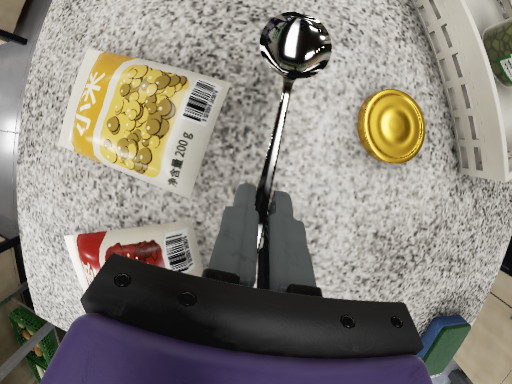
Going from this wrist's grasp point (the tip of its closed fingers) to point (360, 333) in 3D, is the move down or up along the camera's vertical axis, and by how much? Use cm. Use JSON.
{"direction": "down", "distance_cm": 2.9}

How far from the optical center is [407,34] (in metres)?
0.192

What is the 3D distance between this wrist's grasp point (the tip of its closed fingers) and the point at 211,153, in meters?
0.087

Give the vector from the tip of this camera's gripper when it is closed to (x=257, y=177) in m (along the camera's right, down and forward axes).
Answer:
(-0.001, -0.022, 0.067)

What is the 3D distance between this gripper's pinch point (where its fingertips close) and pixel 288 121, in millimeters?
95

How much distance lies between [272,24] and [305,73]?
0.039 m

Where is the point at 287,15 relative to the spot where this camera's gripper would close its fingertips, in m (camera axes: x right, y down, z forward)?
(0.018, -0.122, -0.021)

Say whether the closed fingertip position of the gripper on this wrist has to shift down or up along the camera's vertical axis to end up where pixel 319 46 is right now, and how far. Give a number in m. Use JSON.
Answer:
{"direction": "up", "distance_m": 0.103}

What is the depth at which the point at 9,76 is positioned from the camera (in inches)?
38.19

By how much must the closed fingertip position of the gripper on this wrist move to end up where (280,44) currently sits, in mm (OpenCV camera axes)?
(13, -105, -9)

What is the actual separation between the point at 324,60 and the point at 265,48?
0.038 metres

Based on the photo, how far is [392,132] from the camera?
0.198m

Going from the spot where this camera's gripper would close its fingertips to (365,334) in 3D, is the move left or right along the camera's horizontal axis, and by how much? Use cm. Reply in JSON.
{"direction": "right", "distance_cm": 2.7}

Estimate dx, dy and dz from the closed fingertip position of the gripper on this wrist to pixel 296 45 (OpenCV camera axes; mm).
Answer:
(24, -106, -8)

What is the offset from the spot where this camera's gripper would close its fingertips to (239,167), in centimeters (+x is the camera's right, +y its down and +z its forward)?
(-1.7, -3.1, 6.5)

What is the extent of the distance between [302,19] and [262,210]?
127mm

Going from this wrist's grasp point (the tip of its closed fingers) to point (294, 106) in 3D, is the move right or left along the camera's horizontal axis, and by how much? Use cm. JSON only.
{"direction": "right", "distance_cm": 3.1}

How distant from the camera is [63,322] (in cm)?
25.9

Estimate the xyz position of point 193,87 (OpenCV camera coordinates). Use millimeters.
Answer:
(-50, -84, 185)

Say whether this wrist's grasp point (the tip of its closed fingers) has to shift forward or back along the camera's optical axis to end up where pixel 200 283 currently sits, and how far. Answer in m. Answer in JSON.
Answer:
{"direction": "back", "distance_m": 0.091}
